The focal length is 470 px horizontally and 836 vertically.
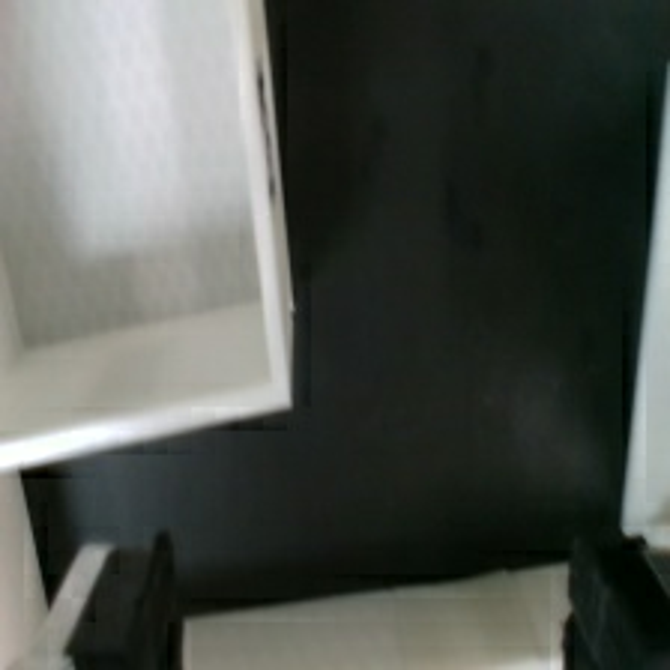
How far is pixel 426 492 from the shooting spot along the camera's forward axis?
0.213m

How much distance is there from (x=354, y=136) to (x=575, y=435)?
125 mm

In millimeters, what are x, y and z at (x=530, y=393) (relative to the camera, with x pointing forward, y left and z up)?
(205, -83, -15)

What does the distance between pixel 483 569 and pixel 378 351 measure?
0.082m

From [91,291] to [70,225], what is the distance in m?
0.015

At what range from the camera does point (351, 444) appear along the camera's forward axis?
0.672ft

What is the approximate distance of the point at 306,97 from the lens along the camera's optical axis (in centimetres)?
17.1

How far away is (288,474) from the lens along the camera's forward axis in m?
0.206

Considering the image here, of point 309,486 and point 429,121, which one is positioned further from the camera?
point 309,486

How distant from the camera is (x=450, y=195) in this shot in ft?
0.600

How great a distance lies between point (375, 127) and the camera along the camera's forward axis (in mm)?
175

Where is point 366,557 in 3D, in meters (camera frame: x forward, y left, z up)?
(0.219, -0.012, -0.060)

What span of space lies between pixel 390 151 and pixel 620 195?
0.093 m

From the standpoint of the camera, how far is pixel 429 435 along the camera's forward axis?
20.6 centimetres

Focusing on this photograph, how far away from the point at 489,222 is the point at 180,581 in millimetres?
159

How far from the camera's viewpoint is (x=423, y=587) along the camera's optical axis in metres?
0.220

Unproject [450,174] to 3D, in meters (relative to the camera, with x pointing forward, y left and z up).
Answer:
(0.181, -0.042, 0.033)

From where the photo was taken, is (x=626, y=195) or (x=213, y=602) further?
(x=213, y=602)

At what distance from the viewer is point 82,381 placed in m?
0.163

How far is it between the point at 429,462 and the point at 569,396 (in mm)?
63
